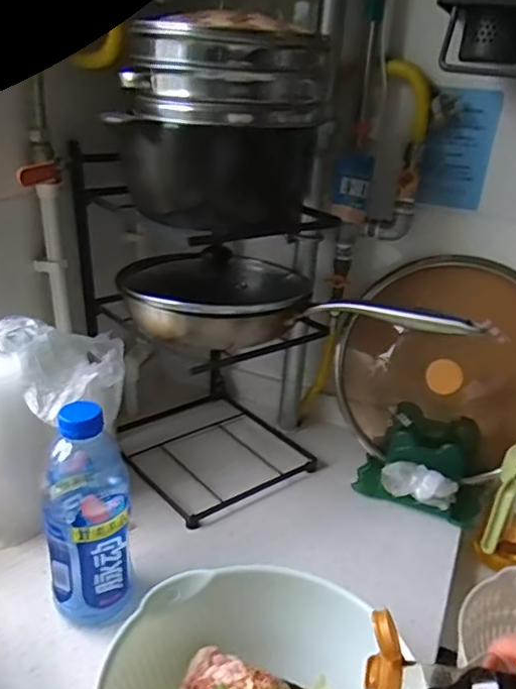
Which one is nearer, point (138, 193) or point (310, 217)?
point (138, 193)

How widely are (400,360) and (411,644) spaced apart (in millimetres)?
487

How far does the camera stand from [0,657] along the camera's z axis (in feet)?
1.915

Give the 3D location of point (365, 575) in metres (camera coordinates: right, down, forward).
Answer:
(0.130, 0.279, 0.707)

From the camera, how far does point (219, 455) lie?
0.906 metres

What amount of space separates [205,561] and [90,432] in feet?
0.864

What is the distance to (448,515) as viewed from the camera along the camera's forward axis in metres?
0.811

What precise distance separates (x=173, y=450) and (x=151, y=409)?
5.00 inches

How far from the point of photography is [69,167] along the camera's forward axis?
0.760 metres

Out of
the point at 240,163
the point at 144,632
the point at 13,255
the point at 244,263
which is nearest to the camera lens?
the point at 144,632

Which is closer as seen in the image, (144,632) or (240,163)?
(144,632)

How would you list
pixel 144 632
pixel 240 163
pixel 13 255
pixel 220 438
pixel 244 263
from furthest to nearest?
pixel 220 438 > pixel 244 263 > pixel 13 255 > pixel 240 163 > pixel 144 632

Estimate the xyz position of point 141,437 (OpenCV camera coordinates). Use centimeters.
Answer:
(-17.9, 14.3, 91.3)

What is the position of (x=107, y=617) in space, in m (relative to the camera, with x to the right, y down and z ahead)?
(-0.161, 0.292, 0.624)

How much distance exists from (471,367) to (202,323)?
49.5cm

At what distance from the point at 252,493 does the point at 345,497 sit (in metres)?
0.131

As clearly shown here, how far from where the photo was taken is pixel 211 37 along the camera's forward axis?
595 millimetres

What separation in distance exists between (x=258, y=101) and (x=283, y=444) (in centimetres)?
51.6

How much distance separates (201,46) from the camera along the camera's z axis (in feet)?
1.963

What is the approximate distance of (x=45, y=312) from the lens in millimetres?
782

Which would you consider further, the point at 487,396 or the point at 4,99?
the point at 487,396

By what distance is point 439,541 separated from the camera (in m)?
0.775

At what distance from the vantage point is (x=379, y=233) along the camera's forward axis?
843mm
